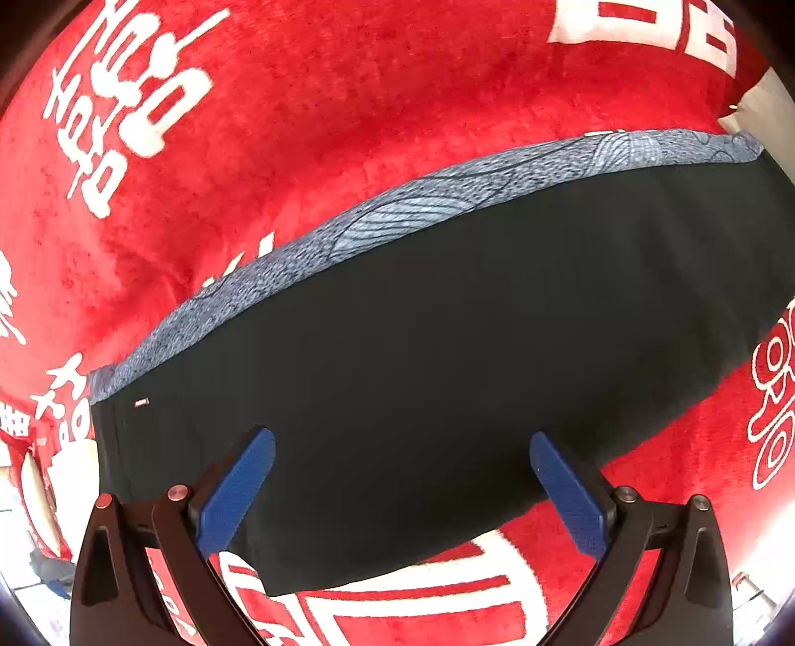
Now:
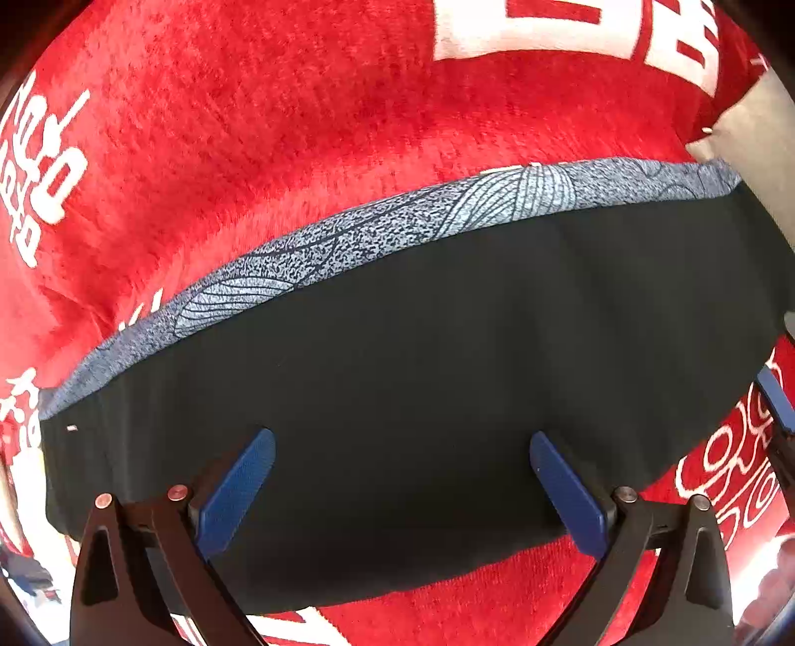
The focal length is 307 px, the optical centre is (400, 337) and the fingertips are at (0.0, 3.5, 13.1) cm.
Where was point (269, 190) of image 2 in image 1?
[398, 136]
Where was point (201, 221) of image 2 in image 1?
[319, 165]
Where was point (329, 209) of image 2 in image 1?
[470, 153]
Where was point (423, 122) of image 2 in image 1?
[531, 90]
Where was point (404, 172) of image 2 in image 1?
[525, 128]
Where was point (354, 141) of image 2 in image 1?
[479, 100]
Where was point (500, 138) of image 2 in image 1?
[589, 108]
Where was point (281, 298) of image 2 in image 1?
[459, 219]
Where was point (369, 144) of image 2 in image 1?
[493, 103]
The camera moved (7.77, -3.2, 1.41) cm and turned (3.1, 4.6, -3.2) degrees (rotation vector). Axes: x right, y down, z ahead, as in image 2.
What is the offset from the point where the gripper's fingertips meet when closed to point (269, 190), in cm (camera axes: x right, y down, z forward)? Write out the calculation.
Same point in image 1: (398, 136)
Lens distortion: too large to triangulate
Depth by eye ≈ 16.8 cm
Right of the camera ≈ -8.5 cm
Down from the camera ≈ -9.5 cm
Offset = (right, down, depth) − fingertips = (-8.5, -9.5, 16.8) − (0.0, 3.5, 13.1) = (-8.5, -13.0, 3.7) cm
Between the fingers? no
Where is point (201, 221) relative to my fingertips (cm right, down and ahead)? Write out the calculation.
Same point in image 1: (319, 165)
Lens distortion: too large to triangulate
Depth by eye ≈ 16.9 cm
Right of the camera ≈ -13.8 cm
Down from the camera ≈ -8.1 cm
Offset = (right, down, depth) − fingertips = (-13.8, -8.1, 16.9) − (0.0, 3.5, 13.1) = (-13.8, -11.6, 3.8) cm
Between the fingers? no
